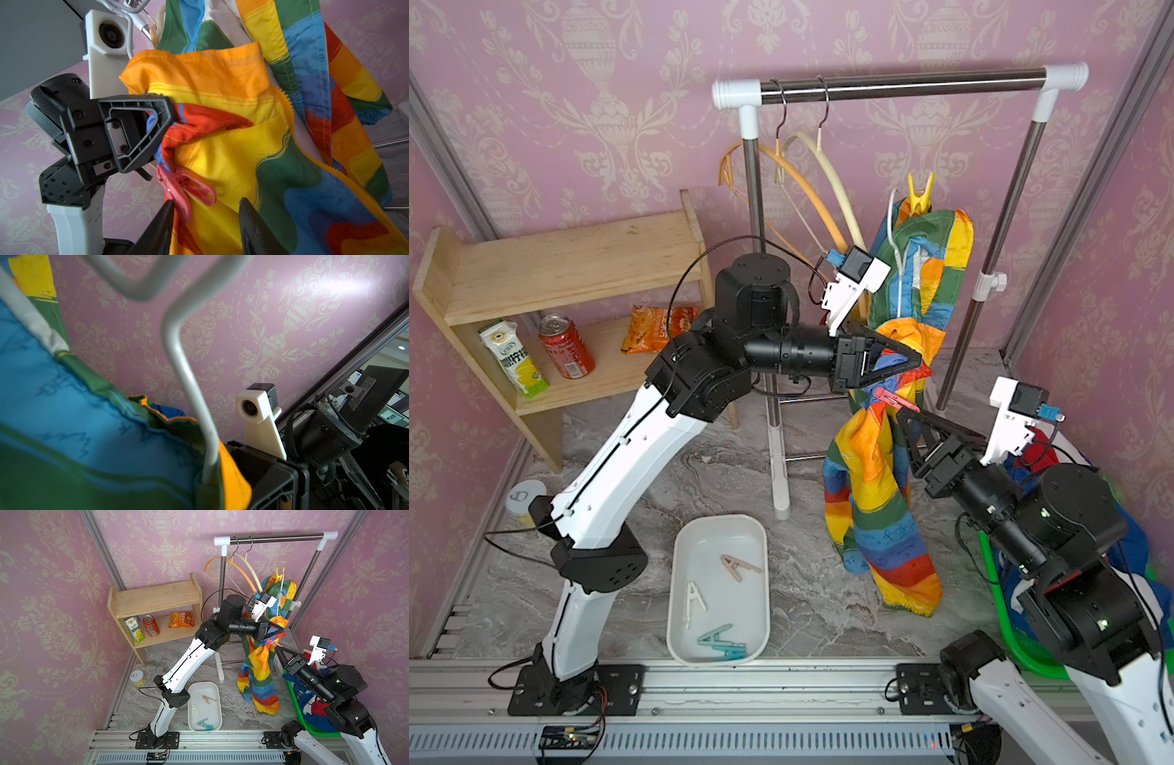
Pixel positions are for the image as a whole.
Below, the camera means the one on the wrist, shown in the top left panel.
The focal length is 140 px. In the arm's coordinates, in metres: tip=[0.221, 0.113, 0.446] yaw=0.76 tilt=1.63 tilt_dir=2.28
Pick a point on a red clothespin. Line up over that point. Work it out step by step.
Red clothespin: pixel (188, 187)
Spot straight below the gripper: (205, 206)
Error right in the image ≈ -0.003 m
Error up in the image ≈ 0.007 m
Image right, in the arm's axes = (cos(yaw), sin(yaw)) = (cos(0.76), sin(0.76)) = (0.725, 0.689)
Image up, in the arm's axes = (-sin(yaw), cos(yaw)) = (-0.689, 0.725)
Move = error right × image right + error up × image up = -0.003 × (0.725, 0.689) + 0.007 × (-0.689, 0.725) = (-0.007, 0.003) m
Target = tip + move = (0.221, 0.113) + (-0.007, 0.003) = (0.214, 0.116) m
Length of the move = √((-0.007)² + 0.003²) = 0.008 m
Lined up before moving (within 0.02 m)? 0.008 < 0.02, so yes
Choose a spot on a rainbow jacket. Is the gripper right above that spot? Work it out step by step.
Rainbow jacket: pixel (220, 136)
Spot straight below the gripper: (205, 206)
Error right in the image ≈ 0.033 m
Error up in the image ≈ 0.021 m
Image right, in the arm's axes = (cos(yaw), sin(yaw)) = (cos(0.76), sin(0.76)) = (0.725, 0.689)
Image up, in the arm's axes = (-sin(yaw), cos(yaw)) = (-0.689, 0.725)
Move = error right × image right + error up × image up = 0.033 × (0.725, 0.689) + 0.021 × (-0.689, 0.725) = (0.009, 0.038) m
Target = tip + move = (0.221, 0.113) + (0.009, 0.038) = (0.230, 0.151) m
Length of the move = √(0.009² + 0.038²) = 0.039 m
Lined up (within 0.02 m)? 0.039 ≥ 0.02, so no
